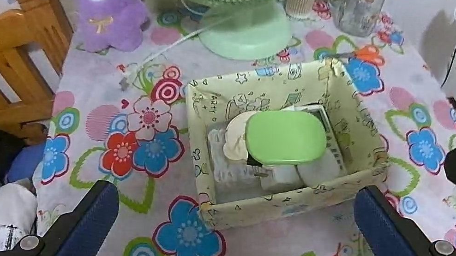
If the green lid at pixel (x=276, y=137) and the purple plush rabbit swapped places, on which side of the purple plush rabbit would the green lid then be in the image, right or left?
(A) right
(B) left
B
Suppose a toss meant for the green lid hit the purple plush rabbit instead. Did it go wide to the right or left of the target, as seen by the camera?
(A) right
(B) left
B
